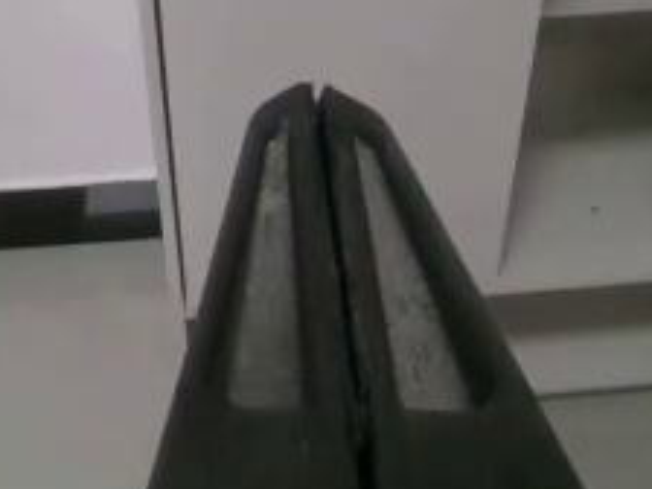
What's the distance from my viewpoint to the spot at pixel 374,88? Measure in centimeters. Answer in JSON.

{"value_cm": 55.1}

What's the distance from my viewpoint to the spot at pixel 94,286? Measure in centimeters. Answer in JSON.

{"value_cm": 82.2}

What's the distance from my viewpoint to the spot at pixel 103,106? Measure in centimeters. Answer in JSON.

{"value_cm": 78.7}

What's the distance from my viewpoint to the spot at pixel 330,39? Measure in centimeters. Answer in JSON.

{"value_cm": 52.6}

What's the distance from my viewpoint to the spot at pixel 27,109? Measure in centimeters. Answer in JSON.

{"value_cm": 77.6}

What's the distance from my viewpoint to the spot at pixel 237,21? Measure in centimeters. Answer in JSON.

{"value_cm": 50.7}

